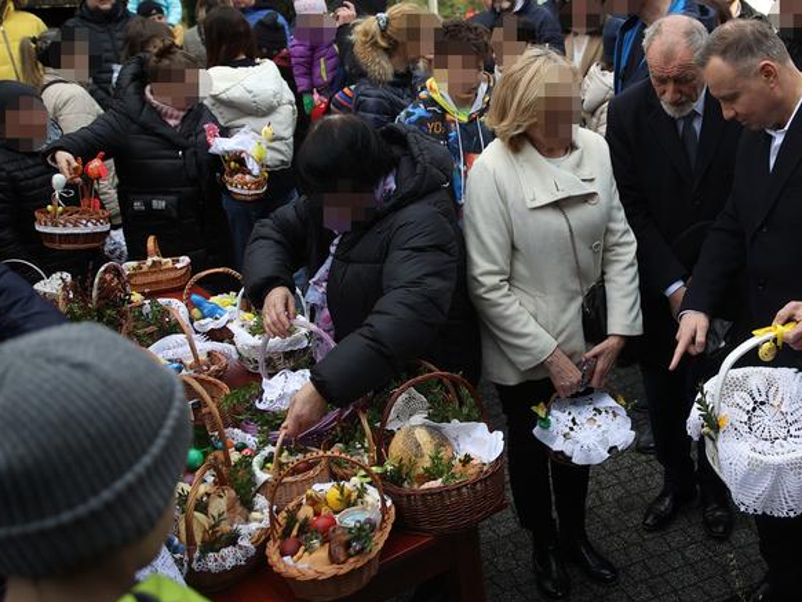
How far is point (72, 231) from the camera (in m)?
3.97
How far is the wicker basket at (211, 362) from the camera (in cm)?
333.2
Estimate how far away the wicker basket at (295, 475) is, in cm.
243.2
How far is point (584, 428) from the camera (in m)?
3.12
